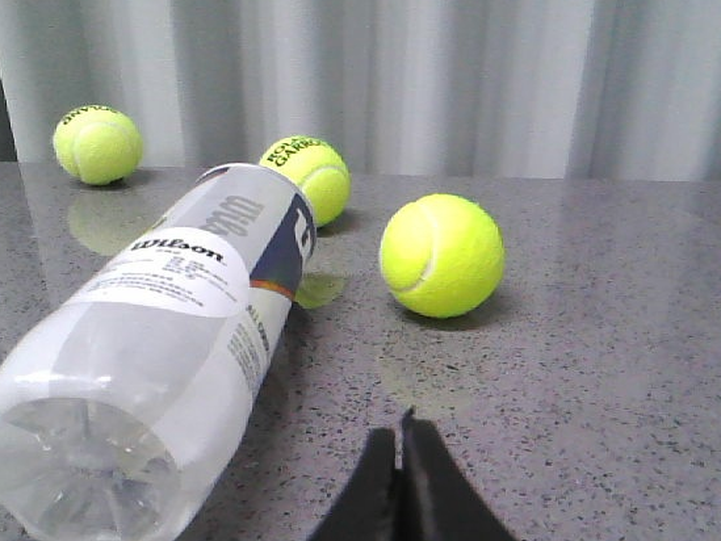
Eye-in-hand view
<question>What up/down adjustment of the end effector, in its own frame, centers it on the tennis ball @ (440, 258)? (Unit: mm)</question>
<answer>down by 25 millimetres</answer>
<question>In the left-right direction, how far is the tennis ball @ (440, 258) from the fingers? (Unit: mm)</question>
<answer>right by 20 millimetres</answer>
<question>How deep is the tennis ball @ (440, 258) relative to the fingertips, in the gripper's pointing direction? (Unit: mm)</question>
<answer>212 millimetres</answer>
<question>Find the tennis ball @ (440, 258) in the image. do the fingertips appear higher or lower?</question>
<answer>lower</answer>
